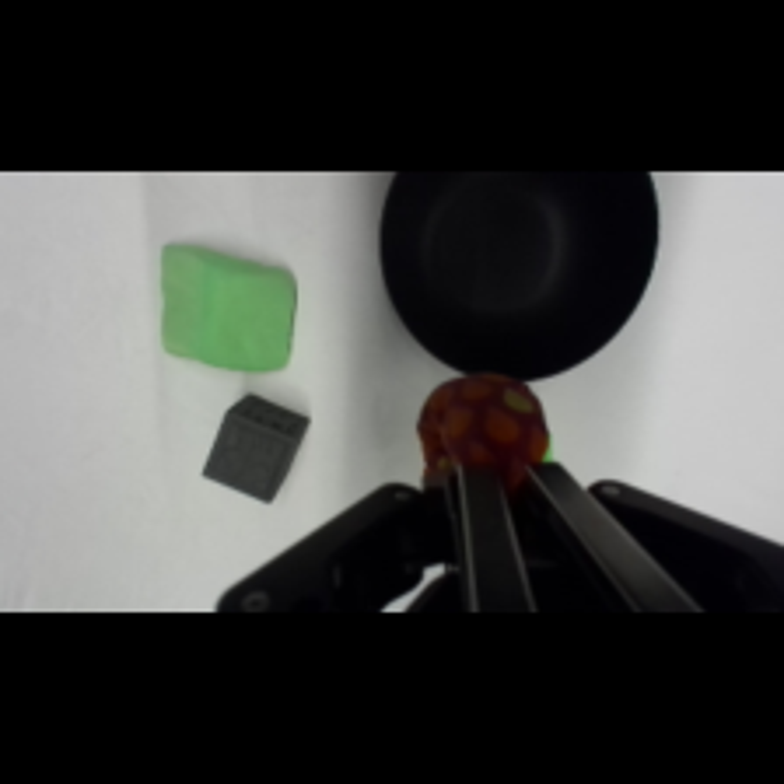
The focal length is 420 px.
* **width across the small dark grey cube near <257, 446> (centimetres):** 5.6
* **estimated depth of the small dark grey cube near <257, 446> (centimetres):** 31.2
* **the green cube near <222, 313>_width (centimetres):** 9.0
